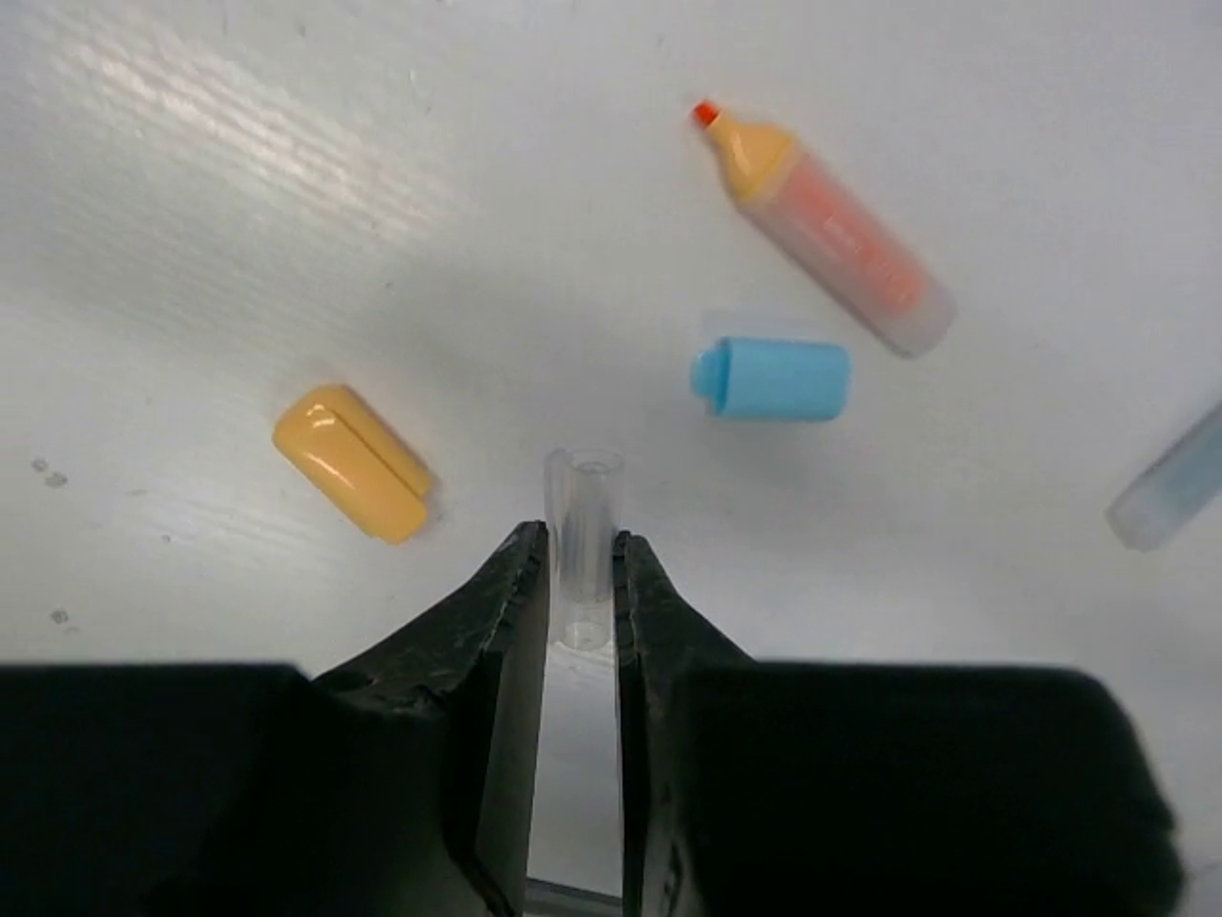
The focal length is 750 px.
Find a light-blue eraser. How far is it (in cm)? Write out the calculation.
Pixel: (749, 377)
Endpoints: (691, 375), (848, 383)
Size in pixels = √((848 - 691)² + (383 - 375)²) = 157 px
Actual size ≈ 4.7 cm
Distance = focal length · actual size / size in pixels = 750 · 4.7 / 157 = 22.5 cm
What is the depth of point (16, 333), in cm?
18.5
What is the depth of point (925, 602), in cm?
27.0
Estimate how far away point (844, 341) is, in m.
0.239
